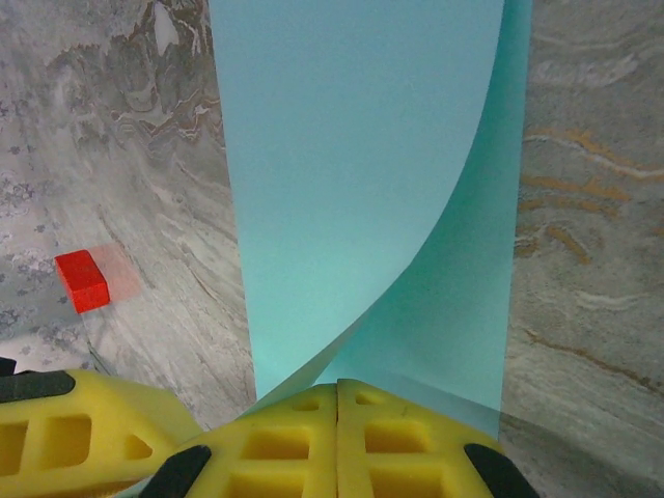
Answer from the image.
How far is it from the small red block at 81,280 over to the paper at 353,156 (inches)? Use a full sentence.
The Euclidean distance from the small red block at 81,280 to the paper at 353,156 measures 14.8 in.
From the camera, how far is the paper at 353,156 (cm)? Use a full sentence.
The paper at 353,156 lies at roughly 10.1 cm from the camera.
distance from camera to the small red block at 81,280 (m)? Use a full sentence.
From the viewpoint of this photo, the small red block at 81,280 is 0.383 m away.
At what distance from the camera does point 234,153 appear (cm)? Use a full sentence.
Point 234,153 has a depth from the camera of 14.2 cm.
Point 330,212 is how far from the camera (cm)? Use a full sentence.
Point 330,212 lies at roughly 11.3 cm from the camera.
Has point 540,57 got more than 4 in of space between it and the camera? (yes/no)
no
